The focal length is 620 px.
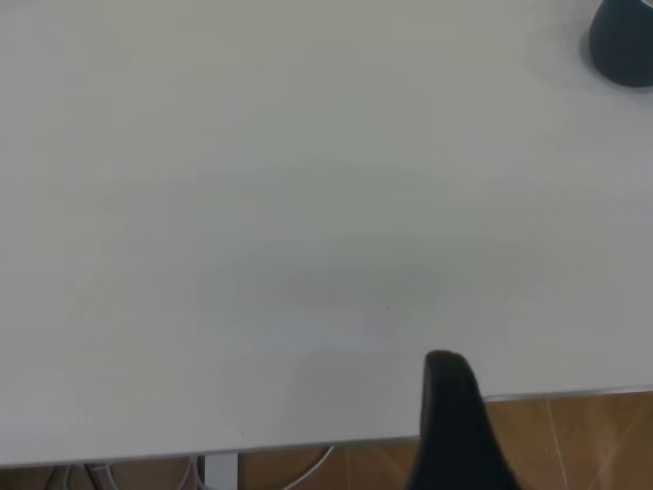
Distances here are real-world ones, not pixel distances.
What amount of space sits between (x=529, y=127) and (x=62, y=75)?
43.2cm

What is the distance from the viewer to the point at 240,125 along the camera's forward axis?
0.565 m

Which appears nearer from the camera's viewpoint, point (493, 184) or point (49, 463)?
point (49, 463)

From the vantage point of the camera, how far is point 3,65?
0.595m

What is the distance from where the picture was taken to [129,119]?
56.7 cm

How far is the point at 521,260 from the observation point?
505 mm

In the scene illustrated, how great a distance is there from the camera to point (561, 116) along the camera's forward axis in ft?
1.862

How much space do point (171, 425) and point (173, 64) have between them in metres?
0.337

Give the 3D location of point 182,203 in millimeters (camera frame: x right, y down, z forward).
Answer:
(-128, -41, 528)

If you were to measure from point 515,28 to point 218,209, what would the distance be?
0.341m

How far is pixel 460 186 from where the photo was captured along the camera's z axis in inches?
21.10

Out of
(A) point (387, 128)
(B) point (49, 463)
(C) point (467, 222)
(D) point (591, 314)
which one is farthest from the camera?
(A) point (387, 128)

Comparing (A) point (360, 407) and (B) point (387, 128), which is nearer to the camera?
(A) point (360, 407)

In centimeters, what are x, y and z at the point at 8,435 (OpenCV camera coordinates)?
(-22.9, 13.0, 44.6)

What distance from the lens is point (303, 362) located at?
0.468 meters

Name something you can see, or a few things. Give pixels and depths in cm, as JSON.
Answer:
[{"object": "wooden floor", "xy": [570, 438], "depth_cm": 142.1}]

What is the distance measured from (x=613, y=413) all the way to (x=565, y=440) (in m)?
0.132

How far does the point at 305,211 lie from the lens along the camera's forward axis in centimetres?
52.5
